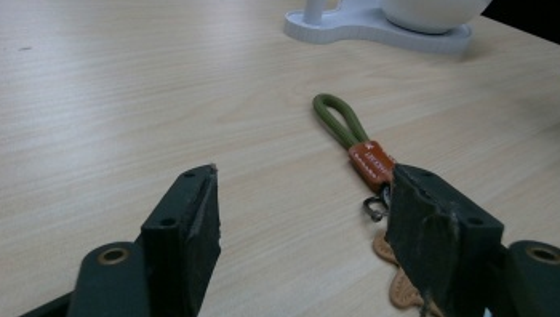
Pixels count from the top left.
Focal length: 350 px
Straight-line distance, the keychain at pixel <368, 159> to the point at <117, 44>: 9.8 in.
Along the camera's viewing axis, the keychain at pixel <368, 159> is 8.3 in out.
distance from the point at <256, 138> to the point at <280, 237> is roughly 3.3 in
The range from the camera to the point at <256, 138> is 9.3 in.
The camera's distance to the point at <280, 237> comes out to 6.9 in.
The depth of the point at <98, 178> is 7.2 in.
